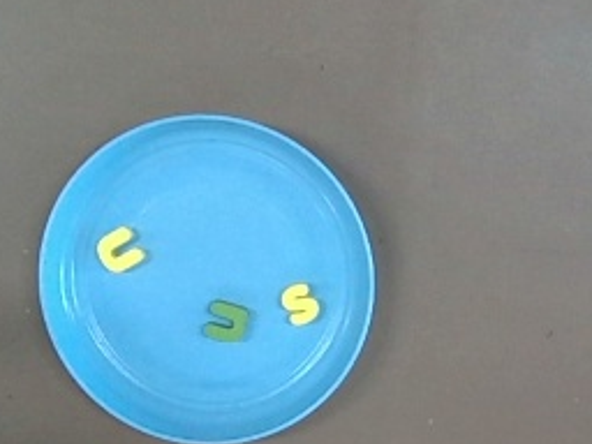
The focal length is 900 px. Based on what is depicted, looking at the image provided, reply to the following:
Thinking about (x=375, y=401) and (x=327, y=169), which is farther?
(x=375, y=401)

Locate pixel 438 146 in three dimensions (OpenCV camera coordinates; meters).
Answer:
(0.087, -0.045, 0.548)

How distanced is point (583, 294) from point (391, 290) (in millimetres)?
121

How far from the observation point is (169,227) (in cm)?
55.2

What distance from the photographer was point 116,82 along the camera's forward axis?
1.815ft

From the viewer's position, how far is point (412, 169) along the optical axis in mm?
550

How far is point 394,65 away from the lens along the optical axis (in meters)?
0.545

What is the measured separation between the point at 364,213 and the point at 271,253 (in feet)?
0.202

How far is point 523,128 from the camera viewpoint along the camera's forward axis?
1.787 feet

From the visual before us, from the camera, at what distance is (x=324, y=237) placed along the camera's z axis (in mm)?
547

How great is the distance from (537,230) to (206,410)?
234 mm

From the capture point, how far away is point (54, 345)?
57.1 cm

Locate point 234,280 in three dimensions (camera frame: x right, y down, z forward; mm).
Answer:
(-37, 37, 554)

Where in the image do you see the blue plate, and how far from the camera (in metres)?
(172, 401), 0.557 metres

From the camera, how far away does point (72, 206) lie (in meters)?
0.541

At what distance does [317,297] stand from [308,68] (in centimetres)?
13.7
